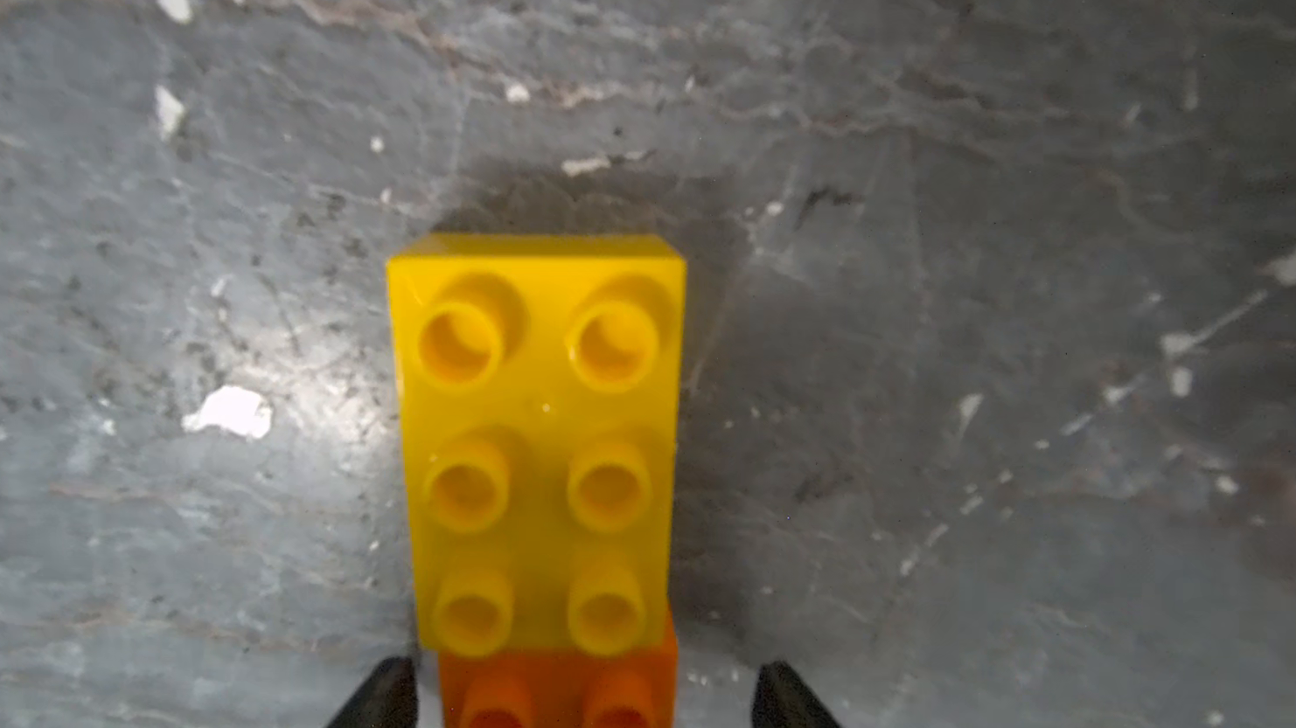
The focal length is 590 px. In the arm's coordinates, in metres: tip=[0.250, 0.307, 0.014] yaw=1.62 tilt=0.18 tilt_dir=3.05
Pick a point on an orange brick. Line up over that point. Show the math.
Orange brick: pixel (556, 721)
Going straight down, the gripper lands at: (599, 689)
Gap right in the picture ≈ -0.007 m
Gap up in the picture ≈ 0.007 m (measured in the arm's xy plane; from this camera angle, the point appears below the landing spot)
Picture right, in the arm's axes = (cos(yaw), sin(yaw)) = (cos(1.62), sin(1.62)) = (-0.049, 0.999)
Picture up, in the arm's axes = (-sin(yaw), cos(yaw)) = (-0.999, -0.049)
Move = gap right × picture right + gap up × picture up = -0.007 × (-0.049, 0.999) + 0.007 × (-0.999, -0.049) = (-0.007, -0.007) m
Target = tip + move = (0.250, 0.307) + (-0.007, -0.007) = (0.243, 0.300) m
Length of the move = √((-0.007)² + (-0.007)²) = 0.010 m
Lined up before moving (within 0.02 m)? 0.010 < 0.02, so yes
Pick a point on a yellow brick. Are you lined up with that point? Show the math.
Yellow brick: pixel (539, 324)
Going straight down, the gripper lands at: (599, 689)
Gap right in the picture ≈ -0.007 m
Gap up in the picture ≈ 0.060 m
Picture right, in the arm's axes = (cos(yaw), sin(yaw)) = (cos(1.62), sin(1.62)) = (-0.049, 0.999)
Picture up, in the arm's axes = (-sin(yaw), cos(yaw)) = (-0.999, -0.049)
Move = gap right × picture right + gap up × picture up = -0.007 × (-0.049, 0.999) + 0.060 × (-0.999, -0.049) = (-0.060, -0.010) m
Target = tip + move = (0.250, 0.307) + (-0.060, -0.010) = (0.190, 0.297) m
Length of the move = √((-0.060)² + (-0.010)²) = 0.061 m
Lined up (within 0.02 m)? 0.061 ≥ 0.02, so no
